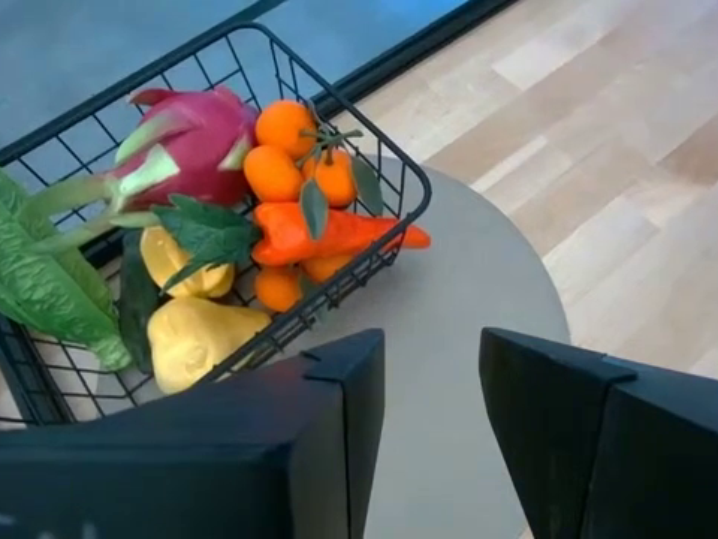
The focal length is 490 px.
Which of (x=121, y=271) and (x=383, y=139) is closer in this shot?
(x=383, y=139)

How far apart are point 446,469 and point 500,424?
28.1 centimetres

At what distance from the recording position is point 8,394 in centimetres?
40.2

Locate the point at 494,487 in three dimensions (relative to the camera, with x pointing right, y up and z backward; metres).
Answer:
(0.097, -0.156, -0.340)

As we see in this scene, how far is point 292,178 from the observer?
0.321 meters

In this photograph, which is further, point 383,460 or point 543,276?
point 543,276

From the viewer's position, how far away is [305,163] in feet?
1.098

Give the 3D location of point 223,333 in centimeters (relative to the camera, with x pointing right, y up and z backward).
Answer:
(-9.4, -4.4, -34.3)

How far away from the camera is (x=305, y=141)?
33.9 cm

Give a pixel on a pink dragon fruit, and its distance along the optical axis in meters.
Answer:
(187, 142), 0.320 meters

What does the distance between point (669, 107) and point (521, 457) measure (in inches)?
19.76

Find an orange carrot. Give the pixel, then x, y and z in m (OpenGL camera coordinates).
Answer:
(350, 237), at (-0.005, 0.022, -0.331)

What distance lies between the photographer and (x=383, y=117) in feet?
1.582

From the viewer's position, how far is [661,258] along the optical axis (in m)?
0.396

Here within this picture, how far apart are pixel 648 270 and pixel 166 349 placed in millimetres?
382

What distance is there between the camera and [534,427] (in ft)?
0.260

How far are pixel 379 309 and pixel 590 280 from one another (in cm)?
17.8

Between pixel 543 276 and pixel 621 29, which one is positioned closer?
pixel 543 276

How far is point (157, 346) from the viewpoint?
33.9cm
